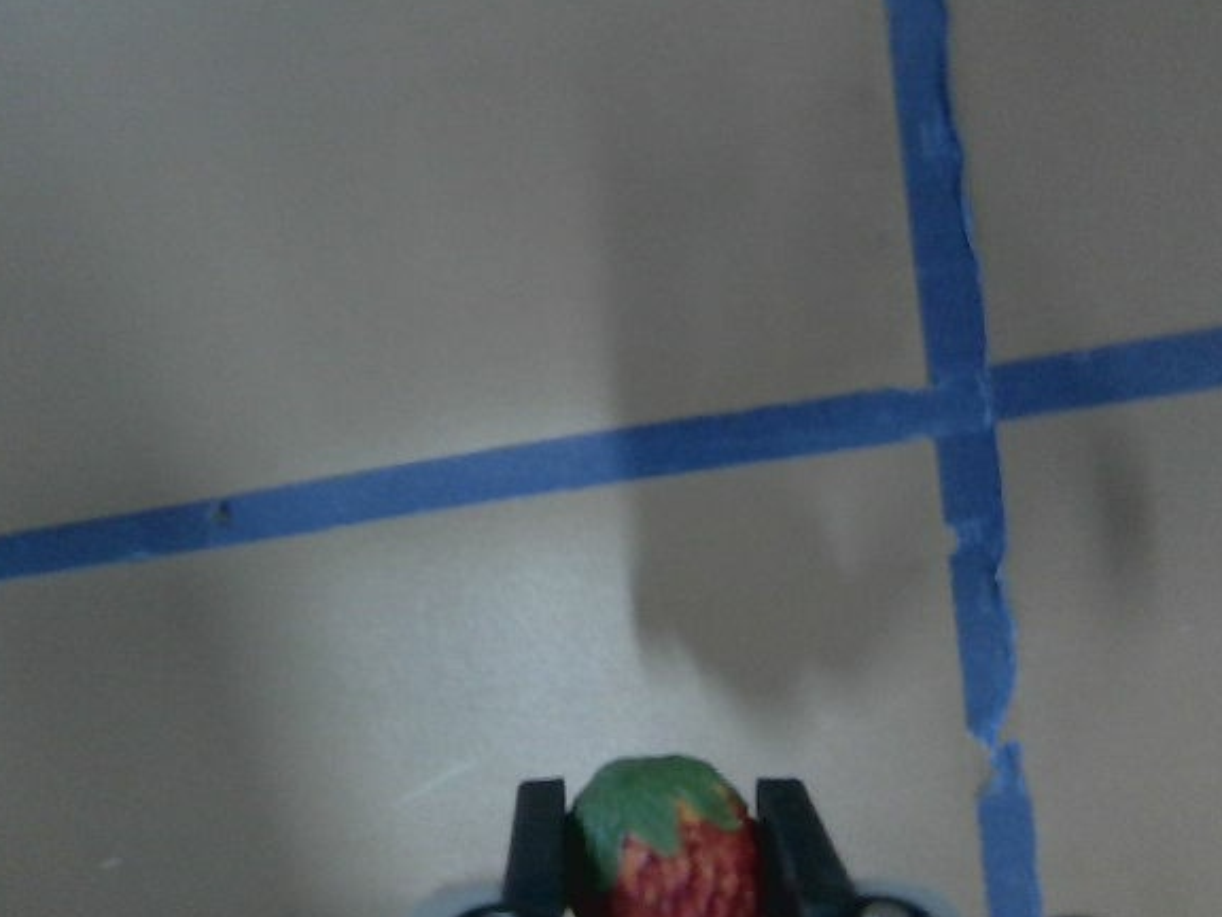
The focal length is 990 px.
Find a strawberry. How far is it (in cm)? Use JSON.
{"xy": [665, 886], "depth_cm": 12.8}
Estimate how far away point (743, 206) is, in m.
0.163
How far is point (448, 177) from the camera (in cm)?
17.1
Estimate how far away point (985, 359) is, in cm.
16.2
